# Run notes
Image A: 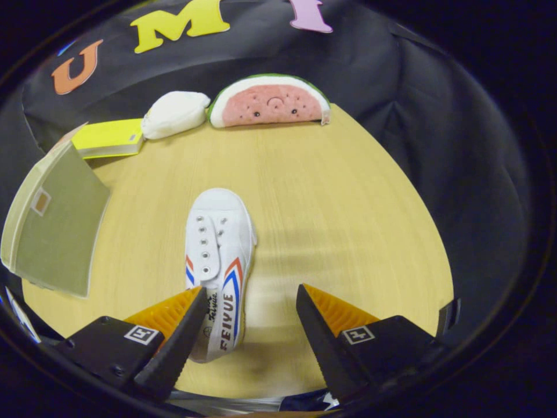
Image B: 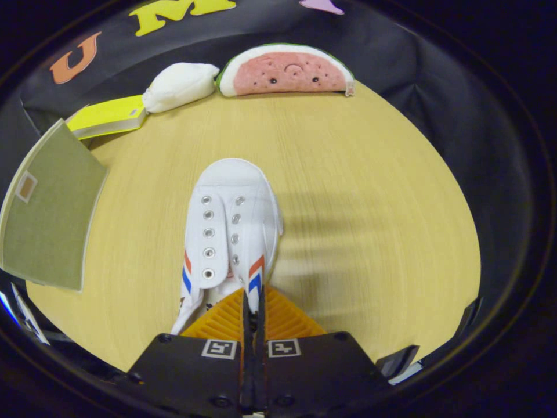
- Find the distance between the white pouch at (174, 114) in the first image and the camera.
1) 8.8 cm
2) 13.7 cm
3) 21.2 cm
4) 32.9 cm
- 4
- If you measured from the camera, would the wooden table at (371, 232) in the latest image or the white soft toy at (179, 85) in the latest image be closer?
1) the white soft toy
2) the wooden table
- 2
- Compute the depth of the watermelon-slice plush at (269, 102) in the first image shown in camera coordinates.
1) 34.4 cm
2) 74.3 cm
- 1
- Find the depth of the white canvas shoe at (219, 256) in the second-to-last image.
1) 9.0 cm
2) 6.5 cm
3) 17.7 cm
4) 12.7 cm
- 3
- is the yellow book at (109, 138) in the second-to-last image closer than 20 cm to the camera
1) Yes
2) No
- 2
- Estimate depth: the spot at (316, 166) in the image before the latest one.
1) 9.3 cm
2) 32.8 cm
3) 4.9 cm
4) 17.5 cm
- 2
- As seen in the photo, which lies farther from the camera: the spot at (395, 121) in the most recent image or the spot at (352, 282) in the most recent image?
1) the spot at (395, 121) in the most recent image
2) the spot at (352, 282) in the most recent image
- 1
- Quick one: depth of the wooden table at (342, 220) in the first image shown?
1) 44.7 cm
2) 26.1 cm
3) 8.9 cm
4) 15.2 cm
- 2
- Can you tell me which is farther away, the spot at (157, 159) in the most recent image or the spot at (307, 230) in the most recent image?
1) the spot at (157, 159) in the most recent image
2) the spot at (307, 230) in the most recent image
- 1
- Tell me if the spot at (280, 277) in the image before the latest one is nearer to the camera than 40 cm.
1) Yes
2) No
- 1
